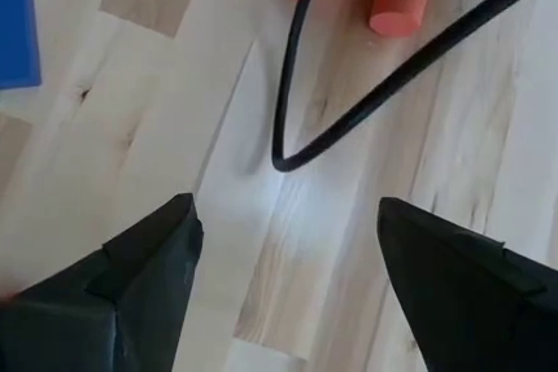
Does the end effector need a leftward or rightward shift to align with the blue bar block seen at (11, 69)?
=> left
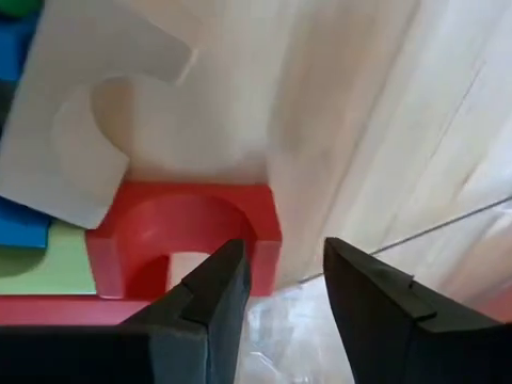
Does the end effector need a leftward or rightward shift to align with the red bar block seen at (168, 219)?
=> left
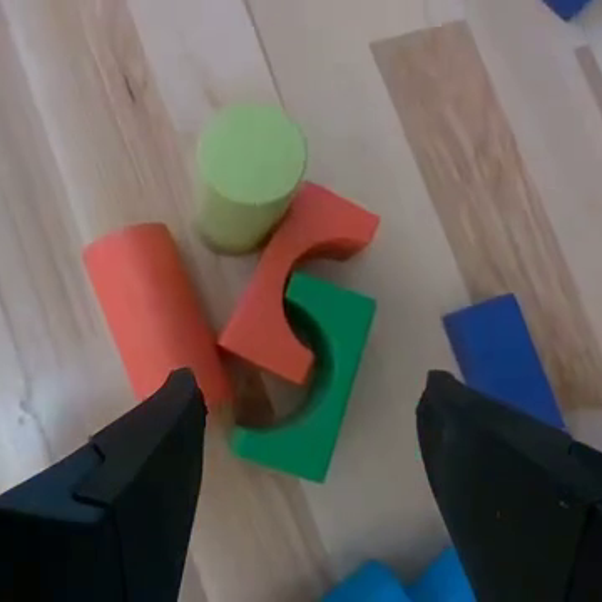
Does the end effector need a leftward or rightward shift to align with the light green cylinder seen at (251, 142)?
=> left
